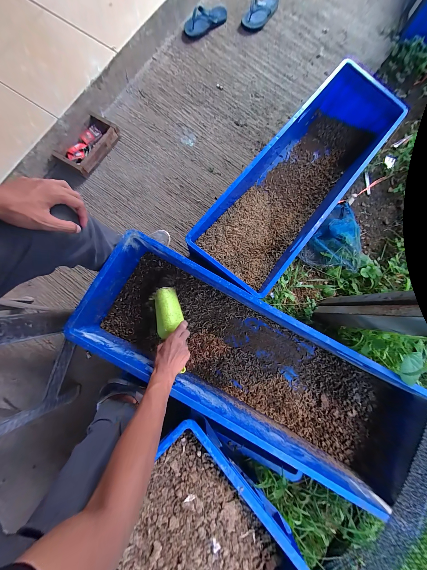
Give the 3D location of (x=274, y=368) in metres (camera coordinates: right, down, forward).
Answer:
(0.217, 0.296, 0.663)

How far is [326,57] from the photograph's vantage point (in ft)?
3.40

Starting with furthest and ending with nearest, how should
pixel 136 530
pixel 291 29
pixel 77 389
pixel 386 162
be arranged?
pixel 291 29 → pixel 386 162 → pixel 77 389 → pixel 136 530

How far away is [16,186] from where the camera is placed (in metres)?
0.29

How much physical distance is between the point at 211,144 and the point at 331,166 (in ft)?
1.94

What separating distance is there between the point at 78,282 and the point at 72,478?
69.2cm

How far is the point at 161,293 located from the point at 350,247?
2.699 ft

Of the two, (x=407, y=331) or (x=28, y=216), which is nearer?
(x=28, y=216)

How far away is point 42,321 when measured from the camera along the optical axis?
20.60 inches

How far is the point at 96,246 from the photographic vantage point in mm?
445

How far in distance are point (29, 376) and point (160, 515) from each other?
28.39 inches

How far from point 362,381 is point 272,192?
2.727 feet

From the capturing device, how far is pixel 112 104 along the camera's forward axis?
2.959ft

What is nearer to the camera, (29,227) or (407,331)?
(29,227)

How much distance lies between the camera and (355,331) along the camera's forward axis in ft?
2.24

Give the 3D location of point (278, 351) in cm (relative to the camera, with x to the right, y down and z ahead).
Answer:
(23.3, 23.8, 67.1)

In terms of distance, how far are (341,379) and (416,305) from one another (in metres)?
0.36

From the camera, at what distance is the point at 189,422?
19.11 inches

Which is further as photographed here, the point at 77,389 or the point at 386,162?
the point at 386,162

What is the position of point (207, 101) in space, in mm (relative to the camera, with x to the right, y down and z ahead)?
(-31, -926, 949)

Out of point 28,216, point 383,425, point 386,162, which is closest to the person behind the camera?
point 28,216

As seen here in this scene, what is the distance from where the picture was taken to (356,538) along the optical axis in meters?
0.55

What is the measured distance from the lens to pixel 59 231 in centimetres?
31.9
